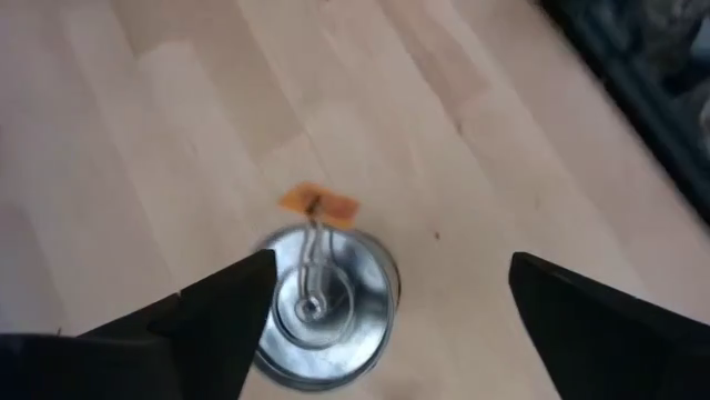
Input: I want the one farther from the camera, the surface at <350, 41> or the surface at <534, 315>.
(A) the surface at <534, 315>
(B) the surface at <350, 41>
Output: B
Input: Report the depth value at the surface at <357, 88>.
(A) 0.179 m
(B) 0.264 m
Output: B
Input: How far into the scene is the surface at <62, 163>, counting from the camera?
(A) 0.138 m
(B) 0.293 m
(C) 0.065 m
(D) 0.031 m
Output: B
Input: What's the distance to the surface at <629, 302> from the camera position?
(A) 0.072 m
(B) 0.043 m
Output: A
Input: how far away is the surface at <493, 235> from the camera in this shot
(A) 0.129 m
(B) 0.070 m
(C) 0.239 m
(D) 0.441 m
Output: C
Input: Find the depth of the surface at <624, 313>.
(A) 0.067 m
(B) 0.022 m
(C) 0.038 m
(D) 0.117 m
Output: A
